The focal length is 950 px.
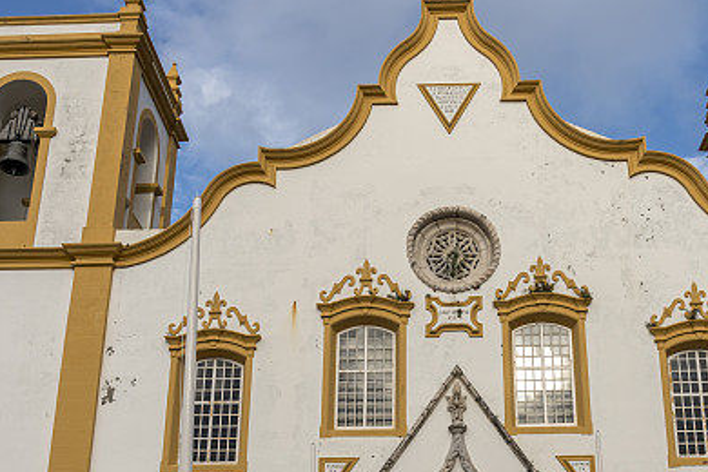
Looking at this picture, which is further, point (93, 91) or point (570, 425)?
point (93, 91)

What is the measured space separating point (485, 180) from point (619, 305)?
11.1 ft

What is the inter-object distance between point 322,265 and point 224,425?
3.30 m

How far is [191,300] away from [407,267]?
5046mm

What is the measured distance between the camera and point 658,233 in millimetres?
16909

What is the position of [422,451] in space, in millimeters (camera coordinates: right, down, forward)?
(1118, 3543, 15372)

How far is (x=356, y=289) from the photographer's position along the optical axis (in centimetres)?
1683

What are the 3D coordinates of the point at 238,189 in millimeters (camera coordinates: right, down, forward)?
(-2118, -835, 18020)

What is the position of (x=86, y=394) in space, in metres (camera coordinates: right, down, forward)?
(-4.58, 2.75, 16.57)

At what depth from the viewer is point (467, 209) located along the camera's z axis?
1733 centimetres

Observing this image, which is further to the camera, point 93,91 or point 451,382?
point 93,91

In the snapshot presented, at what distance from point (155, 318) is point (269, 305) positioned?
2.07 m

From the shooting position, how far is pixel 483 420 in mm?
15509

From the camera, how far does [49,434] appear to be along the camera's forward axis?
16433 millimetres

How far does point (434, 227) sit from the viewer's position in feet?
57.2

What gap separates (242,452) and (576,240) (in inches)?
274

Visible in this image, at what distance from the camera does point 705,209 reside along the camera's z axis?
16998 mm

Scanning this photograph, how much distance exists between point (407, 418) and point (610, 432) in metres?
3.42

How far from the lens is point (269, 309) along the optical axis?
55.5 feet

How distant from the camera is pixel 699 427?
15516 millimetres
